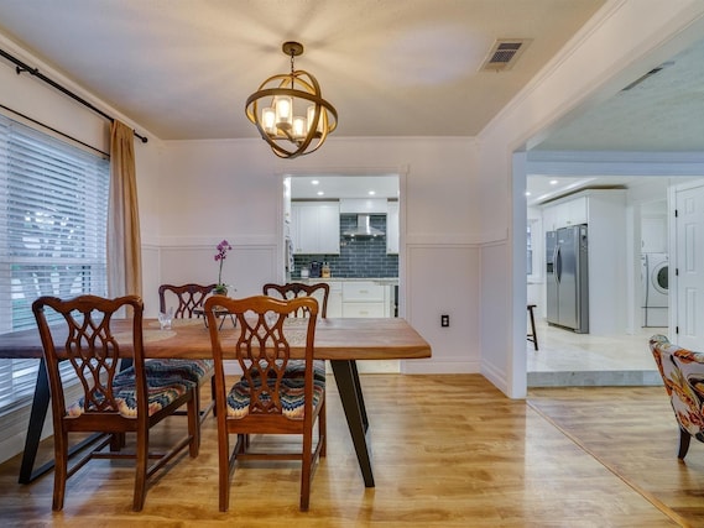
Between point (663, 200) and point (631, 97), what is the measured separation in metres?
3.85

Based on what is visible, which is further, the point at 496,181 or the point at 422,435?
the point at 496,181

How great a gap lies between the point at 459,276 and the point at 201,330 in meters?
2.51

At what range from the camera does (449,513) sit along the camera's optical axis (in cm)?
158

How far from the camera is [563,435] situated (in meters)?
2.30

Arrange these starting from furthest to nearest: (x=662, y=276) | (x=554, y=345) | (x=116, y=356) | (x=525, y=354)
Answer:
(x=662, y=276), (x=554, y=345), (x=525, y=354), (x=116, y=356)

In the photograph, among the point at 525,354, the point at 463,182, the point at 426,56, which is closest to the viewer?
the point at 426,56

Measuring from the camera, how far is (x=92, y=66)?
222cm

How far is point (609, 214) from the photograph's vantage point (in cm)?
527

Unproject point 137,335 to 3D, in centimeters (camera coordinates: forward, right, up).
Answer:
(154, -93, -31)

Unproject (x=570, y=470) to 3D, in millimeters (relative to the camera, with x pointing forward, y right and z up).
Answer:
(1916, 1159, -1094)

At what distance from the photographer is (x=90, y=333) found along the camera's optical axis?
191 centimetres

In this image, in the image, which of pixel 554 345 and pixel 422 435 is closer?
pixel 422 435

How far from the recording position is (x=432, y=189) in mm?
3582

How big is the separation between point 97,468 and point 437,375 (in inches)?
107

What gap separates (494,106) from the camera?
2884 millimetres

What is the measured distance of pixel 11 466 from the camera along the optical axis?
190 centimetres

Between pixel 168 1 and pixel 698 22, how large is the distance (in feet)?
7.25

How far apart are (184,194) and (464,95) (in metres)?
2.73

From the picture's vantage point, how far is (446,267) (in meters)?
3.58

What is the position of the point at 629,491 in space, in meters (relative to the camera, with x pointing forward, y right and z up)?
(1.75, 1.34, -1.10)

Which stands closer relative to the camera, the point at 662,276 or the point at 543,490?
the point at 543,490

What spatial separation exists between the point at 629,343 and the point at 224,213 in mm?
5124
